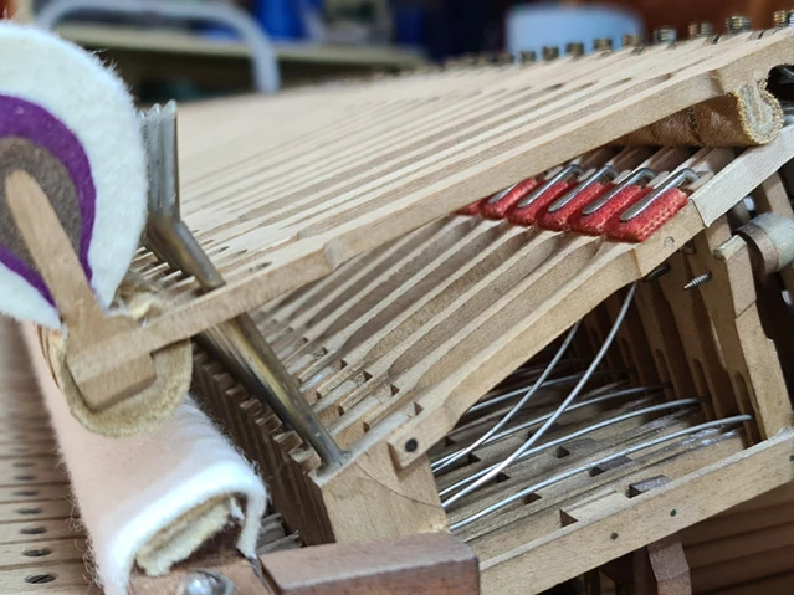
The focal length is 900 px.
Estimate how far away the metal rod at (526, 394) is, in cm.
19.2
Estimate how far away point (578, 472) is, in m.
0.19
